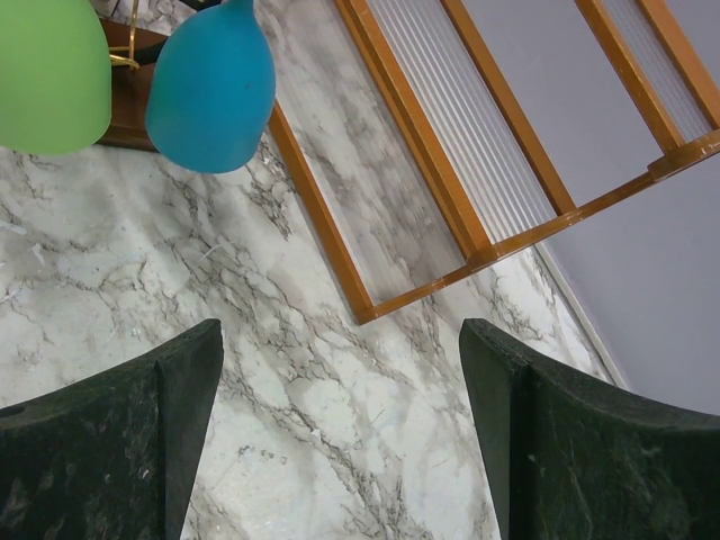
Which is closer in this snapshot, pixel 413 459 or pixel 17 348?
pixel 17 348

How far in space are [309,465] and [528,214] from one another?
29.5 cm

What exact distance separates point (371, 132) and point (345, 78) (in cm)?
8.0

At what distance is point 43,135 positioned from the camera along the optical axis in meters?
0.26

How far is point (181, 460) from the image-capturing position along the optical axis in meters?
0.11

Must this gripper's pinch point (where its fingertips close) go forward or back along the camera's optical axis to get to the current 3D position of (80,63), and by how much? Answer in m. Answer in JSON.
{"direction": "forward", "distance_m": 0.095}

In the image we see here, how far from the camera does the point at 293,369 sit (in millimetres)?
410

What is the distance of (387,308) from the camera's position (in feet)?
1.42

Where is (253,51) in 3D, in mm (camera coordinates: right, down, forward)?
(-65, -133, 265)

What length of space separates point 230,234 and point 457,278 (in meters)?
0.23

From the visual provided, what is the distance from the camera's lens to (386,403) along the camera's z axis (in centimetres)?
44.0

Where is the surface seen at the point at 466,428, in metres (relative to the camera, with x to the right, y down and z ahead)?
(0.111, 0.167, 0.472)

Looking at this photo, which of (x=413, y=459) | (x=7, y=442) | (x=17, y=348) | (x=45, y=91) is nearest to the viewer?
(x=7, y=442)

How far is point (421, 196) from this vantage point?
55.3 centimetres

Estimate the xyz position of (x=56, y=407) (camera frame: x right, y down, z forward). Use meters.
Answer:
(-0.053, 0.024, 0.077)

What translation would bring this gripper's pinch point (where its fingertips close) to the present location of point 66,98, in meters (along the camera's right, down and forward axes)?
(-0.163, -0.118, 0.102)

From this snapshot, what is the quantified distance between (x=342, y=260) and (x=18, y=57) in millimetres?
287

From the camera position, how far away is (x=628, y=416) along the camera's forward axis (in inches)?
2.61

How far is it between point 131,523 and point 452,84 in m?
0.42

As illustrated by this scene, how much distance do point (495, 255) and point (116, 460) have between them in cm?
30.0

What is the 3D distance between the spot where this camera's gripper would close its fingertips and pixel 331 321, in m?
0.30

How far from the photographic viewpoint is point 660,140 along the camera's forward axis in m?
0.26

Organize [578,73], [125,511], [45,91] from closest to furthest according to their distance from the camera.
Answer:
[125,511] < [45,91] < [578,73]

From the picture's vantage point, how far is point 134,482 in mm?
89

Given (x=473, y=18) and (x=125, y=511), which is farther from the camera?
(x=473, y=18)

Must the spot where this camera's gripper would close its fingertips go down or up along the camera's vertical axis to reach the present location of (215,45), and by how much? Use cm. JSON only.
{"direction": "up", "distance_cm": 14.9}
